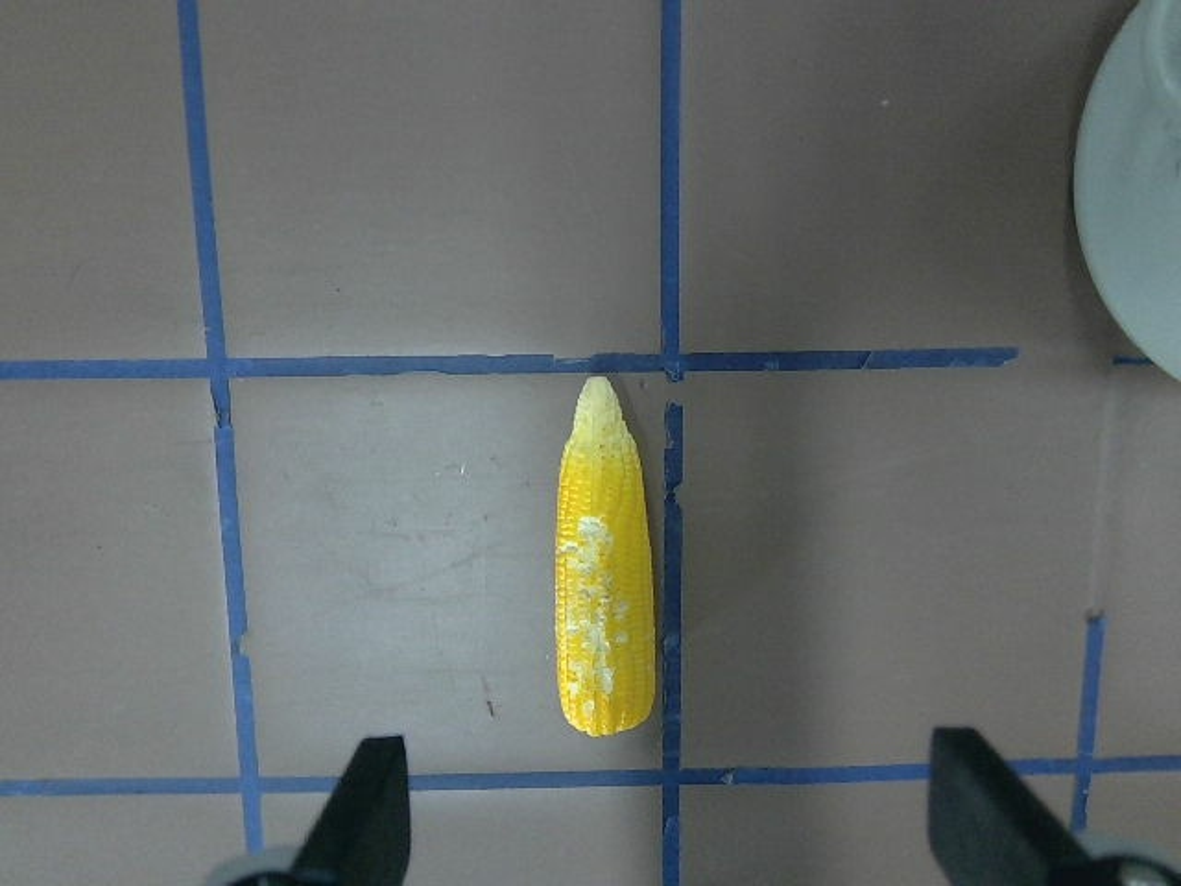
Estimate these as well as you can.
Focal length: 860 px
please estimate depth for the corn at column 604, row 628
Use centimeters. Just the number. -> 40.9
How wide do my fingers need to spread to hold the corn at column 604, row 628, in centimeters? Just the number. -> 4.6
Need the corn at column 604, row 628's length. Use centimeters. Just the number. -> 17.4
